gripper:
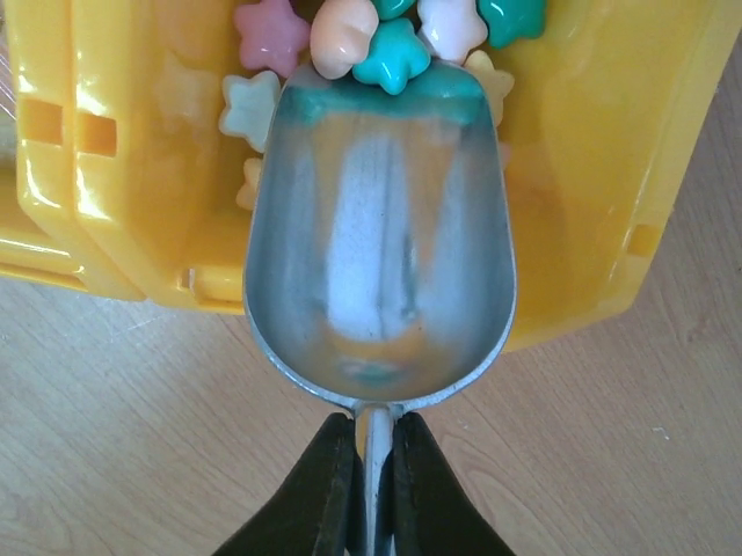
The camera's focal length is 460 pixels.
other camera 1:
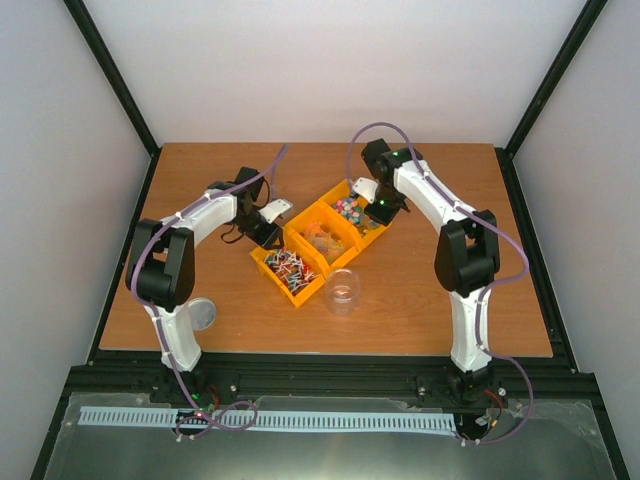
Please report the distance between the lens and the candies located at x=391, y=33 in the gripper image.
0.114 metres
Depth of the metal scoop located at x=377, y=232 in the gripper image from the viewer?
0.101 metres
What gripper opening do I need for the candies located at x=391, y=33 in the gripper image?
0.014 metres
